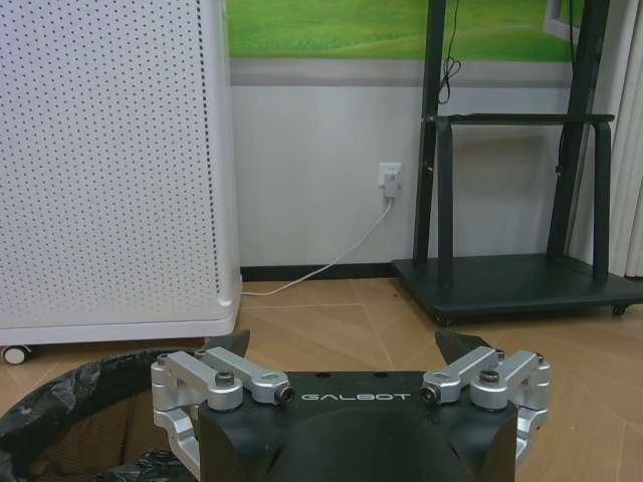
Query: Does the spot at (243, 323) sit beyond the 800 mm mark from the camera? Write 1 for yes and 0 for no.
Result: 1
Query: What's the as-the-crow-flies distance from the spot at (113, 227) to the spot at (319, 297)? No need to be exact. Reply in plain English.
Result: I'd say 685 mm.
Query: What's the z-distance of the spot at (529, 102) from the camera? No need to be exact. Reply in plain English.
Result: 1400 mm.
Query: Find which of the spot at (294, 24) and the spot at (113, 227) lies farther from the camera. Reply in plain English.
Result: The spot at (294, 24) is further.
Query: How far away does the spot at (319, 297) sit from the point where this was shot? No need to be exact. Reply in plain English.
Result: Approximately 1333 mm.
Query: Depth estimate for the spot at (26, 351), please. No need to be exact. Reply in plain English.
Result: The spot at (26, 351) sits about 933 mm away.
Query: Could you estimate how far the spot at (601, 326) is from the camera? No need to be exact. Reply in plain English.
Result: Roughly 1124 mm from the viewpoint.
